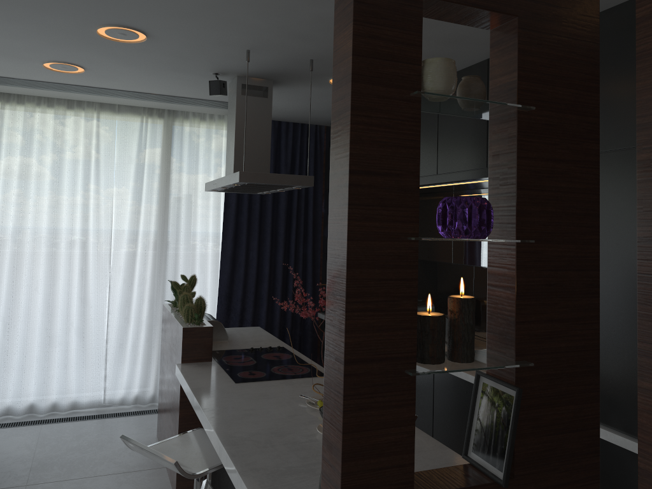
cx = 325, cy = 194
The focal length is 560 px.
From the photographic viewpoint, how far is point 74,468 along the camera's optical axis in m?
3.54

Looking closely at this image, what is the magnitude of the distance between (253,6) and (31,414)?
3.86 meters

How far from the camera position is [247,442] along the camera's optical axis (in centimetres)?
208

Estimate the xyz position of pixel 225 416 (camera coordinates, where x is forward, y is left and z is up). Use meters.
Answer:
(2.36, 0.42, -0.93)

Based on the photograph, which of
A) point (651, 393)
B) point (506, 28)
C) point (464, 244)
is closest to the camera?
point (506, 28)

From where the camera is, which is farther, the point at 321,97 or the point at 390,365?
the point at 321,97

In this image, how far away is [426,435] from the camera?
221 centimetres

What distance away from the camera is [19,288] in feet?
14.7

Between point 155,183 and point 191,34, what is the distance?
2.28 m

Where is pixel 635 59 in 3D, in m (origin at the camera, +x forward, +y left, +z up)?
(2.31, -1.27, 0.55)

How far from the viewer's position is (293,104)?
457cm

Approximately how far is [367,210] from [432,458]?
121cm

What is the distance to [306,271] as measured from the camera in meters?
5.39

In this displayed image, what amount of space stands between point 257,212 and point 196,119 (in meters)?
1.01

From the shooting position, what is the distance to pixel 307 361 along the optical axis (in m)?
3.37

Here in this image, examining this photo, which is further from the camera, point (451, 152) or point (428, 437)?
point (451, 152)

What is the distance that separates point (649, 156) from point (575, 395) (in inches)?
42.6

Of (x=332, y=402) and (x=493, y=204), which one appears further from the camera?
(x=493, y=204)

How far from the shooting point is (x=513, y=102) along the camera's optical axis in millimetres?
1401

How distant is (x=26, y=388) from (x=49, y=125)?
2121mm

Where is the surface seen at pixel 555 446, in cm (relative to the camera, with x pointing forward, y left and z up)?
(138, -57, -62)

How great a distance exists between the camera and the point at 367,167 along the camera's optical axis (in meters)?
1.22

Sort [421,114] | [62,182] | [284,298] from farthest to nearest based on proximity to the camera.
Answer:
1. [284,298]
2. [62,182]
3. [421,114]
